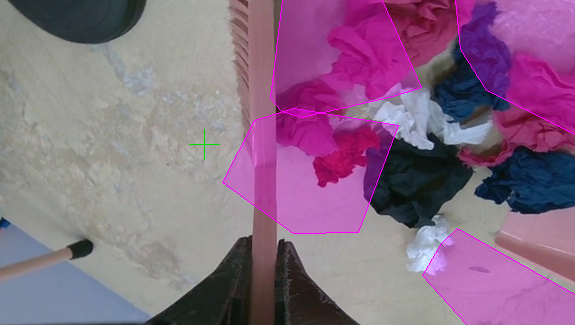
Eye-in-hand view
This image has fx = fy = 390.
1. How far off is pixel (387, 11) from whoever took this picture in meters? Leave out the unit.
0.184
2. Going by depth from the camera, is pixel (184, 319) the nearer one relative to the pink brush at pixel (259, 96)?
yep
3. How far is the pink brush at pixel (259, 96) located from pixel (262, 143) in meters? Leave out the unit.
0.018
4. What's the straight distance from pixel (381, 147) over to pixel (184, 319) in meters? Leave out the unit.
0.181
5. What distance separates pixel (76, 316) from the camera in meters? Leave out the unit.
0.528
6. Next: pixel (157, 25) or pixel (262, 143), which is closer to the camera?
pixel (262, 143)
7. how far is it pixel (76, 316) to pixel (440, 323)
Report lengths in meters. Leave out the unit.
0.476
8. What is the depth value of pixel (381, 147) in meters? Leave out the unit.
0.232
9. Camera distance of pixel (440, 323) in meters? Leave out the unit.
0.349
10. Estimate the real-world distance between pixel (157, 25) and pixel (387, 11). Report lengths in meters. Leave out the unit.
0.142
